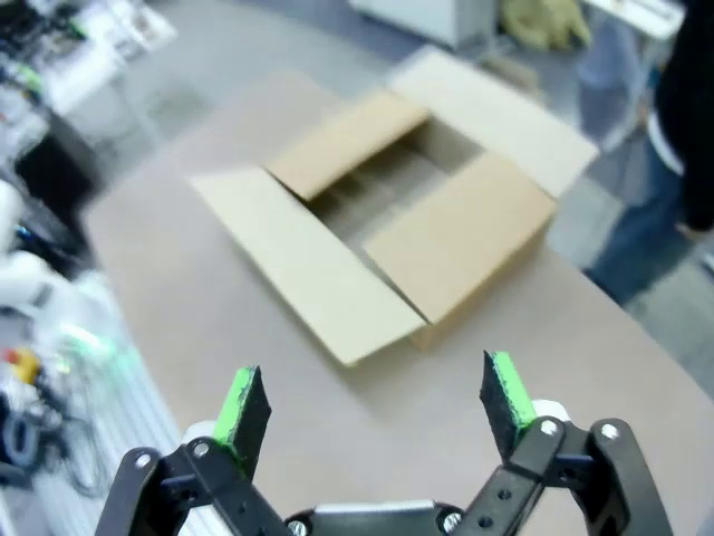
The surface at [357, 194] appears at a camera distance of 2 ft.
The surface at [250, 83] sits 8 ft from the camera.
In this photo, of the surface at [305, 430] and the surface at [158, 58], the one closer to the camera is the surface at [305, 430].
The depth of the surface at [67, 79] is 4 ft.
The surface at [190, 88] sits 8 ft from the camera.
Looking through the camera, the surface at [54, 284] is about 2 ft away.
